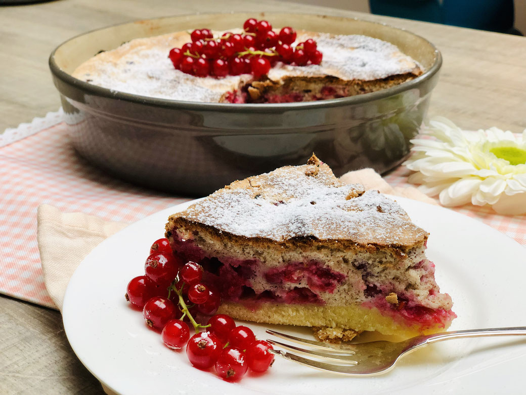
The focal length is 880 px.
I want to know how far the gray stoneware baking pan located at (x=236, y=129) is from the camera. In inches, please. Roughly is fine.
Answer:
about 22 inches
For the bunch of red currants located at (x=243, y=51) and the rim of baking dish located at (x=244, y=107), how much farther from the camera is the first? In inches, please. Roughly is fine.
Answer:
about 6 inches
What's the distance from my viewpoint to pixel (x=259, y=186)? In inches, please. Roughly is fine.
Answer:
about 19 inches
Distance of pixel (x=416, y=46) from the lens? In inches, please. Roughly is fine.
Answer:
about 28 inches
How far does the camera sit from pixel (x=219, y=62)? In inches, please. Roughly is fine.
Answer:
about 27 inches
What's the straight distance from the bunch of red currants located at (x=243, y=51) over to the gray stoneware baking pan located at (x=236, y=129)? In inches, please. Roughly is fine.
Answer:
about 6 inches
